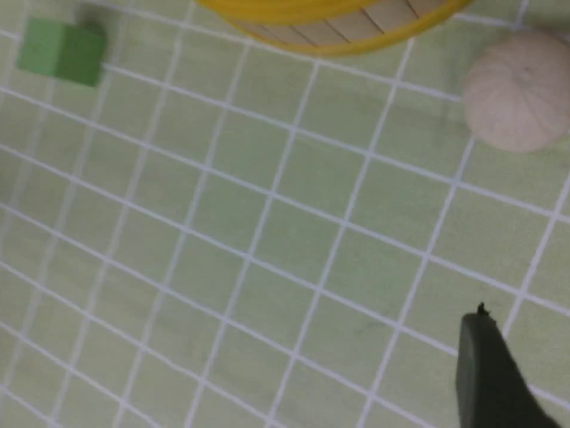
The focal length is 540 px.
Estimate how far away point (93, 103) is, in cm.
36.3
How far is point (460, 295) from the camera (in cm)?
27.1
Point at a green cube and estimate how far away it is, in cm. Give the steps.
Pixel: (63, 48)
Edges: (56, 77), (69, 24)
Apparent size = √((69 − 56)² + (77 − 24)²) = 55 px
True size ≈ 3.3 cm
Distance = focal length × true size / apparent size = 540 × 3.3 / 55 = 32.4 cm
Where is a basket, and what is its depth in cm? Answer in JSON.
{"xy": [316, 27], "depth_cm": 24.7}
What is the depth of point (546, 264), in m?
0.26
